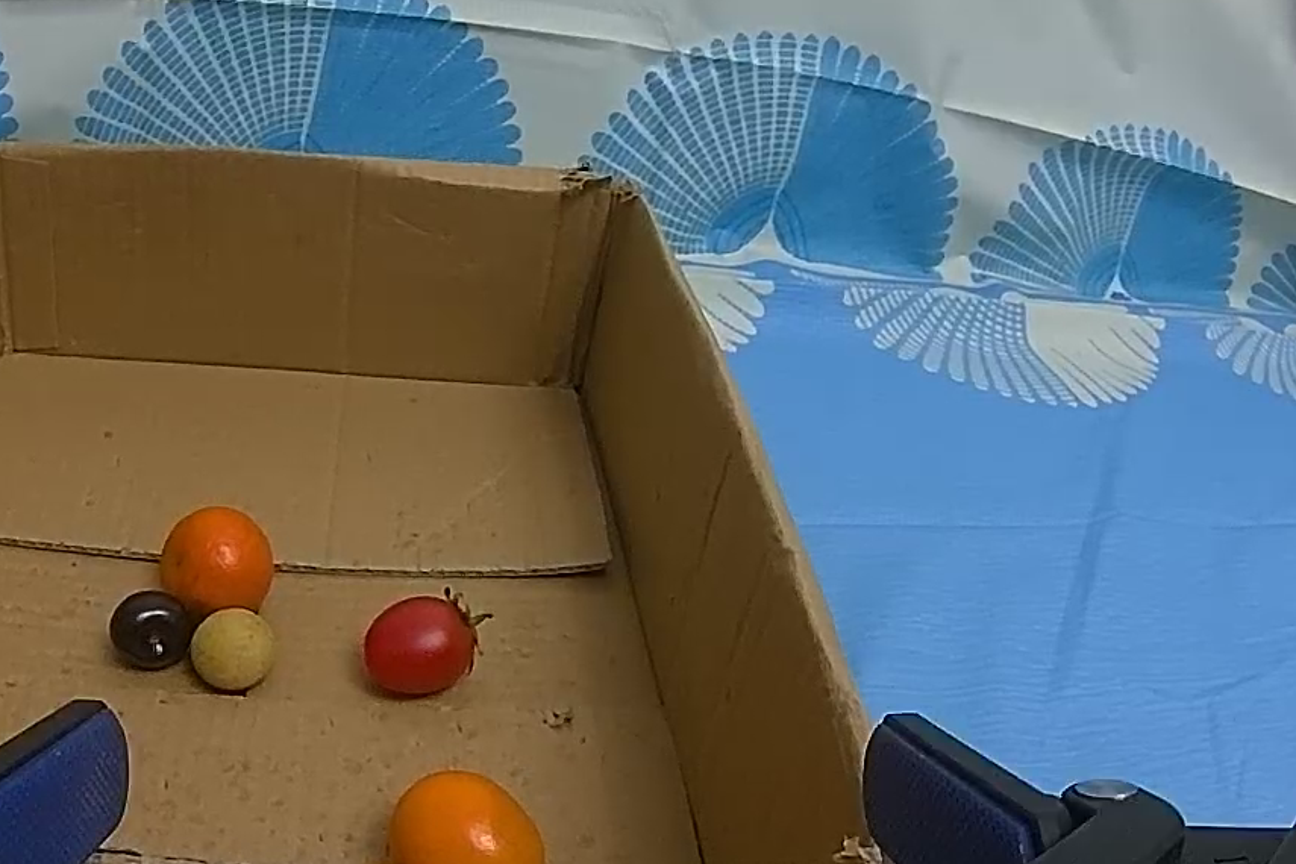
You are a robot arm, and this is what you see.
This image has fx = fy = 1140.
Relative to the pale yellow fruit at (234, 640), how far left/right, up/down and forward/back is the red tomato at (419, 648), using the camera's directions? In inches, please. 2.3 inches right / 0.1 inches down / 0.1 inches forward
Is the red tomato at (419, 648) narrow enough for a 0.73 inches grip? No
